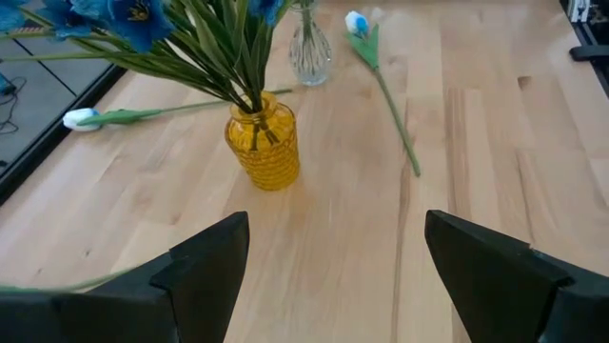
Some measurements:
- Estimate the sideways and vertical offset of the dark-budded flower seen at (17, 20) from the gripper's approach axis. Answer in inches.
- 6 inches left, 3 inches up
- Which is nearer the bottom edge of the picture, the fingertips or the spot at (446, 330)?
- The spot at (446, 330)
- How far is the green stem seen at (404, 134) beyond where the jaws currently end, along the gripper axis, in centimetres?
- 27 centimetres
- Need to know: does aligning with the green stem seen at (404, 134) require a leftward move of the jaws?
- No
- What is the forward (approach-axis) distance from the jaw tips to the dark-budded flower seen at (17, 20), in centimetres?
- 7 centimetres
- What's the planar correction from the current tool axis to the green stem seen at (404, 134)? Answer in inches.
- 4 inches right, 1 inch down
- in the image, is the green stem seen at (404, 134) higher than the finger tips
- Yes
